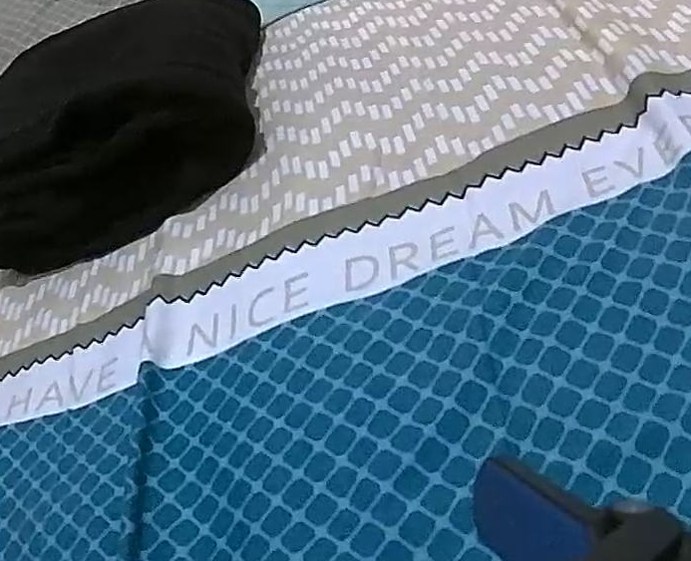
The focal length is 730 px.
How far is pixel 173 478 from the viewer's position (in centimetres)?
27.8

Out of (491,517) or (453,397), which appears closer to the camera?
(491,517)

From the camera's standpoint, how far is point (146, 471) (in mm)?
283

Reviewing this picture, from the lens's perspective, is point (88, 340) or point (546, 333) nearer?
point (546, 333)

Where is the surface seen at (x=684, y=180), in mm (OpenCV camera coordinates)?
(134, -39, 271)

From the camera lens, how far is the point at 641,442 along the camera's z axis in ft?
0.69

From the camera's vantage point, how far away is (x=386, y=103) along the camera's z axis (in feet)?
1.32

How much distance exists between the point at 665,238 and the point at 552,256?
0.144 ft

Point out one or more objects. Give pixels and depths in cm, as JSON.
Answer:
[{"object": "pants", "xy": [111, 141], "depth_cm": 39.2}]

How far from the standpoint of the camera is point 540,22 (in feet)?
1.32

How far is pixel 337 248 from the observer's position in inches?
12.97

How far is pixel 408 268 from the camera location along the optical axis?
30.7 cm

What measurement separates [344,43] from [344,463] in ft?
1.03

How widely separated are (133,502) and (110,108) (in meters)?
0.22

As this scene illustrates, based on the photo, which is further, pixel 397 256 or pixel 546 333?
pixel 397 256

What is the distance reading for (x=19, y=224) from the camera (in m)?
0.41

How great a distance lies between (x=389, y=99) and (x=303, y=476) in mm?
232

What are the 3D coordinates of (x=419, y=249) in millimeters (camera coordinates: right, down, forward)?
(31, -13, 312)
